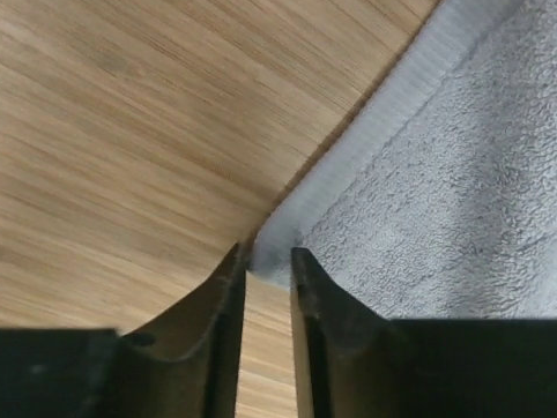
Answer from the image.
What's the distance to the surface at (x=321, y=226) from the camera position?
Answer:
152 millimeters
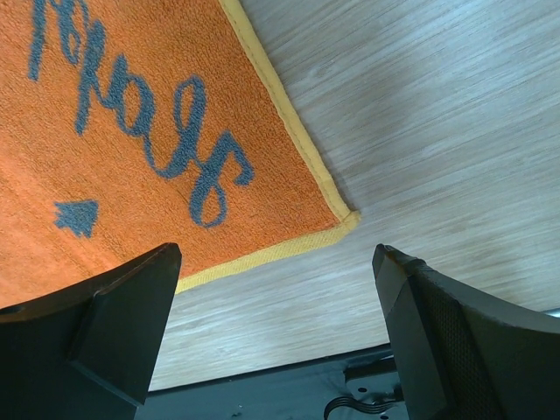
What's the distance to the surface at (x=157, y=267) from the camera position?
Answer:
124 millimeters
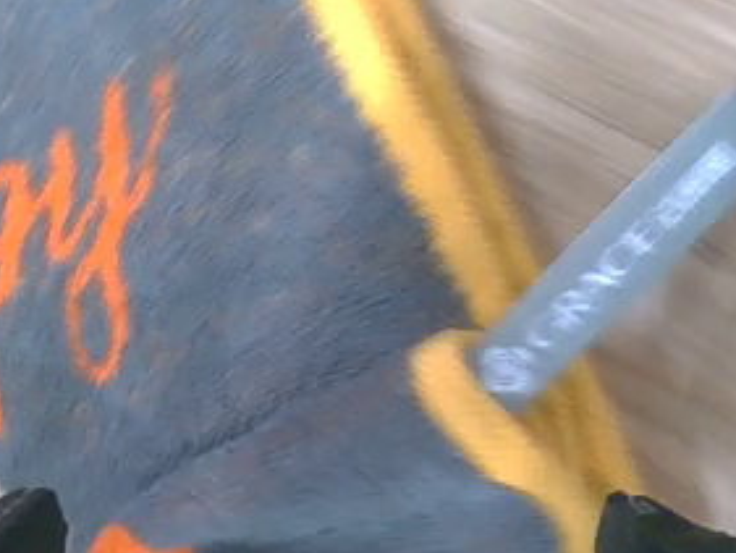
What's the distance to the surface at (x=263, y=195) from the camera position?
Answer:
184 millimeters
